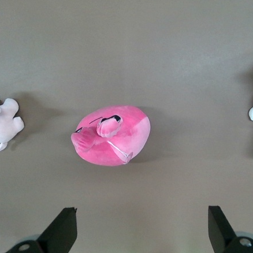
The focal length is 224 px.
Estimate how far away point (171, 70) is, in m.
0.600
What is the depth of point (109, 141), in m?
0.482
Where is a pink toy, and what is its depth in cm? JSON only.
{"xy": [113, 134], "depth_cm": 45.3}
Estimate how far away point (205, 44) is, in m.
0.584
